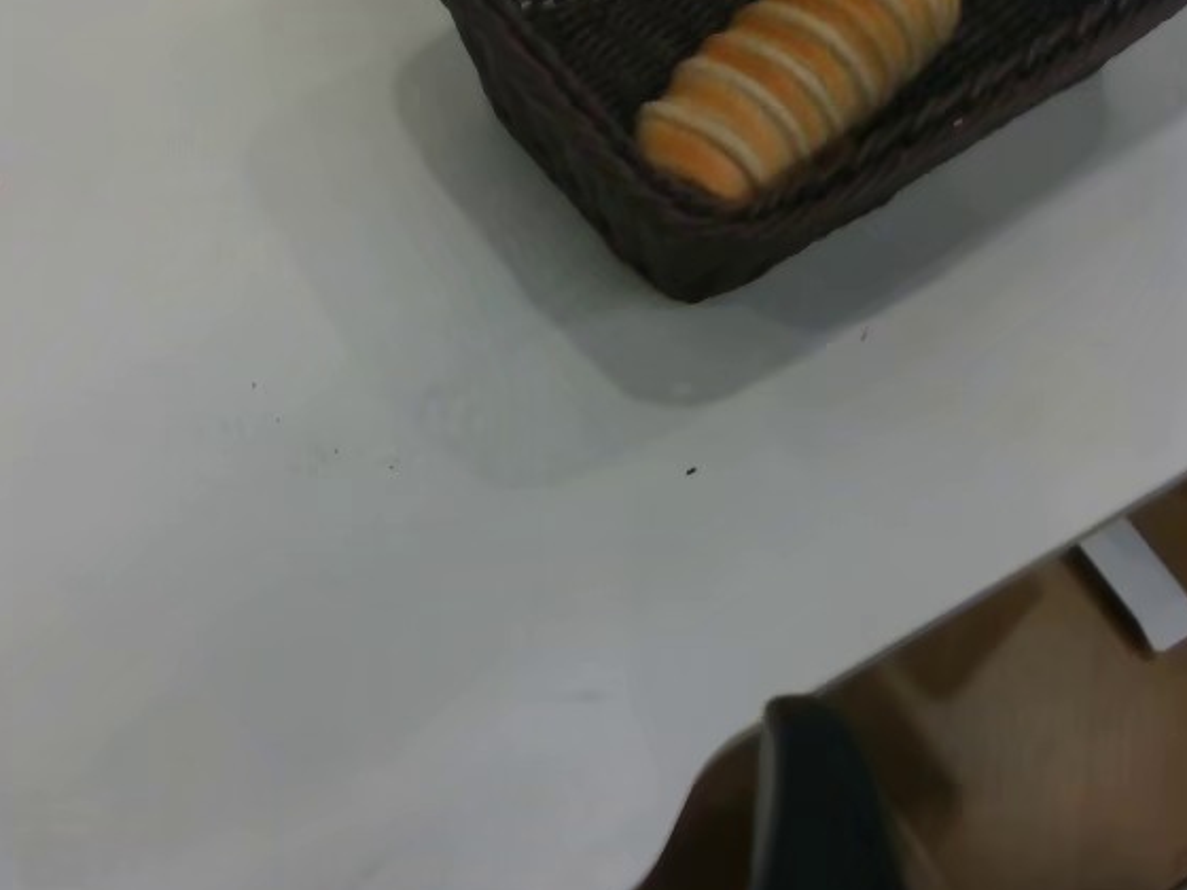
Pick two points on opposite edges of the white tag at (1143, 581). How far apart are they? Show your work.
Real size ≈ 6.8 cm
Edges: (1118, 600), (1165, 567)
Apparent size = √((1165 − 1118)² + (600 − 567)²) = 57 px
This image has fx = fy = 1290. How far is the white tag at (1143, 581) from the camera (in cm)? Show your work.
Depth = focal length × real size / apparent size = 1290 × 6.8 / 57 = 153.9 cm
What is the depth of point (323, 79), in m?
0.53
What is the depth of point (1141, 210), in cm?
51.2
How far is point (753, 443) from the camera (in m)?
0.47
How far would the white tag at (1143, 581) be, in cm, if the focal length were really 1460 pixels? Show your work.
Depth = focal length × real size / apparent size = 1460 × 6.8 / 57 = 174.2 cm
